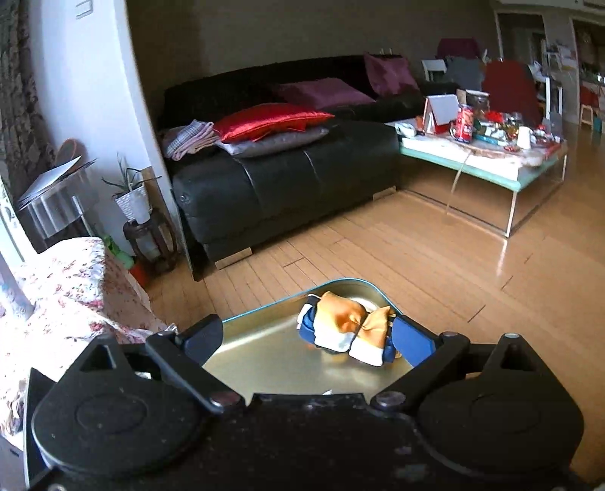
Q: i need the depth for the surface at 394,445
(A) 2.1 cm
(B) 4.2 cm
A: B
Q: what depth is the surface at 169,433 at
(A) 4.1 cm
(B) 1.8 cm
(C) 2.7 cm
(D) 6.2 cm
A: A
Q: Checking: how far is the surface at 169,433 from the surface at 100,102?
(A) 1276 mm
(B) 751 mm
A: A
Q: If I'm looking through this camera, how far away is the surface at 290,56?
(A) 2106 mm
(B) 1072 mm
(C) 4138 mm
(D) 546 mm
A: A
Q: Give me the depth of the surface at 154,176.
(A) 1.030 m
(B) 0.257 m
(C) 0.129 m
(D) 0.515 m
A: A
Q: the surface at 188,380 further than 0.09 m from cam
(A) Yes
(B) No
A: B
